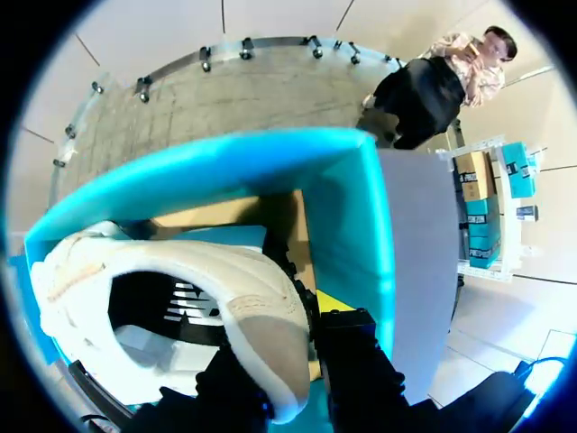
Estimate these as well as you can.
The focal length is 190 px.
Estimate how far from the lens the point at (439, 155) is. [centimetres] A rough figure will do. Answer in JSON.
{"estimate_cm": 28}

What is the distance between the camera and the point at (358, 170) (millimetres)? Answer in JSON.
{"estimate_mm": 91}

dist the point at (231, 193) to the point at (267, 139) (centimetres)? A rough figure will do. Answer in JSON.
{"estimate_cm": 10}

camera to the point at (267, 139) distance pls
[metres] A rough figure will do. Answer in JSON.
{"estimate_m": 0.07}

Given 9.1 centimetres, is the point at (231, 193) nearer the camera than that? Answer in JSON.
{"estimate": false}

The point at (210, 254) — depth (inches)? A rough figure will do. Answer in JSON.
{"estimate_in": 3}

